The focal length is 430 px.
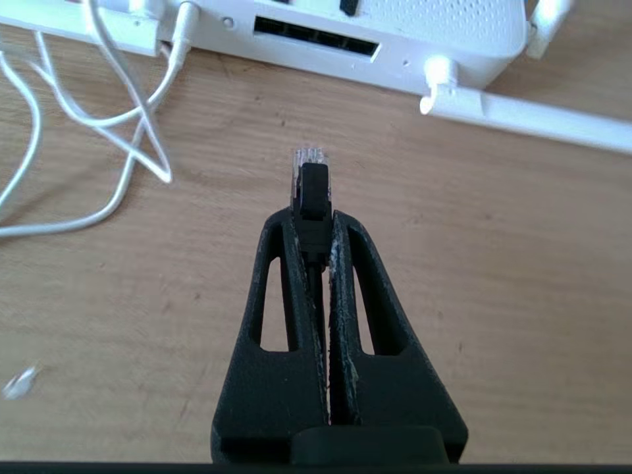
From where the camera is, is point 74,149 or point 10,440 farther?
point 74,149

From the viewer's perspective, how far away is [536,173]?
0.744 feet

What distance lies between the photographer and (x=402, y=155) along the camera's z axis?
0.692 ft

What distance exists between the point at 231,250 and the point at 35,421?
9.2cm

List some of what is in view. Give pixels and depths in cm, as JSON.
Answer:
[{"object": "router", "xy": [413, 29], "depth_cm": 19.0}]

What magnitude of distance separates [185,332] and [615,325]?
192 mm

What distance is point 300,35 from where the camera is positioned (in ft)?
0.636

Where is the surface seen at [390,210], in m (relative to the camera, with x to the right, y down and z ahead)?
(0.033, -0.012, 0.199)

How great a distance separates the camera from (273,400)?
0.242 ft

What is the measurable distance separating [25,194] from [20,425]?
3.42 inches

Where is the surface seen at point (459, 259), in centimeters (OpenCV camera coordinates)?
(6.3, 1.0, 19.9)

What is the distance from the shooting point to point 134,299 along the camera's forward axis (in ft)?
0.520

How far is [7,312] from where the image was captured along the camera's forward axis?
0.478 ft

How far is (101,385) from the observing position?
0.146 metres

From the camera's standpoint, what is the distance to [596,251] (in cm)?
22.0

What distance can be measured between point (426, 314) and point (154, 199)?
0.406ft

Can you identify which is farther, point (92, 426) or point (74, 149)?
point (74, 149)

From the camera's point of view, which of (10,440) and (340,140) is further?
(340,140)
